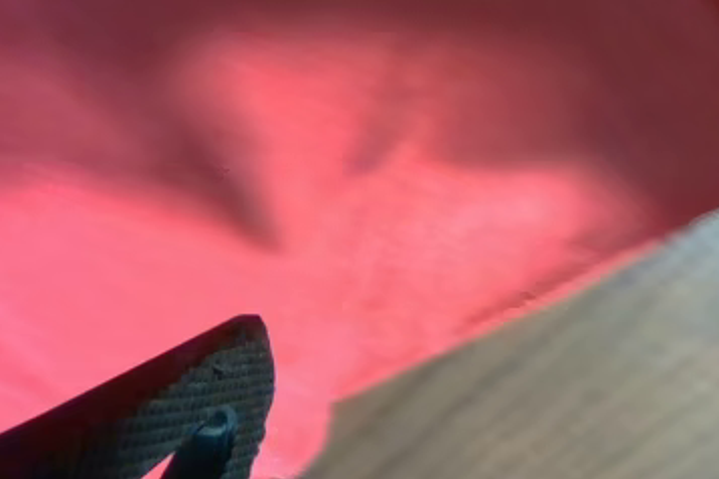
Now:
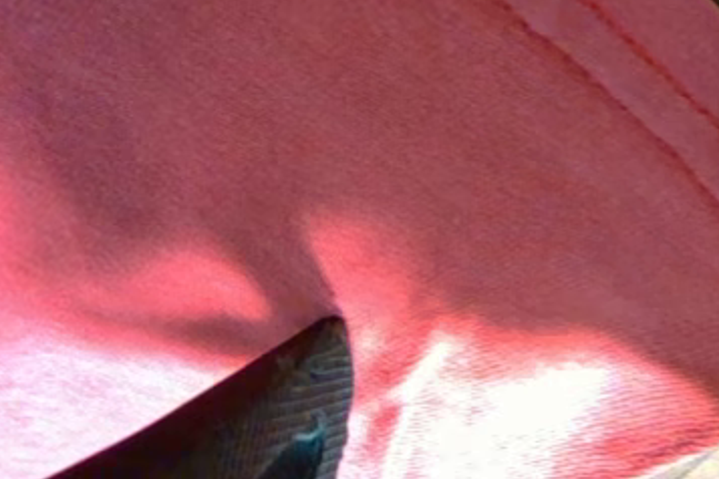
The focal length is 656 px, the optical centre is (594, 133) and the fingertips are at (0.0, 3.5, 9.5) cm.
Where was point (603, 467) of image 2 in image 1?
[573, 260]
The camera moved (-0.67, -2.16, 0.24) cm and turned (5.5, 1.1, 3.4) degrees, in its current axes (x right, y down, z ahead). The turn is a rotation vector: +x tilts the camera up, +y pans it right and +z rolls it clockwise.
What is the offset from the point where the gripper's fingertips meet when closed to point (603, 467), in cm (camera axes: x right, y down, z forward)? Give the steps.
In image 1: (573, 260)
Lens distortion: small
With the camera's turn undone = (573, 260) rotated by (-5.5, -1.1, -3.4) degrees = (569, 328)
Shift in y = 328 - 467 = -139 px
Pixels from centre = 328 - 133 = 195 px
Depth = (focal length · move down - pixels from centre · move ahead) / shift = (656 · (-2.16) - 195 · 0.24) / (-139) = (-1416.96 - 46.8) / (-139) = -1463.76 / (-139) = 10.5 cm
Right of the camera = (x - centre x) · depth / focal length = (603 - 594) · 10.5 / 656 = 0.1 cm
Down from the camera = (y - centre y) · depth / focal length = (467 - 133) · 10.5 / 656 = 5.3 cm
Offset = (right, down, depth) - fingertips = (0.1, 5.3, 10.5) - (0.0, 3.5, 9.5) = (0.1, 1.8, 1.0) cm
Is that point where the fingertips would close? no
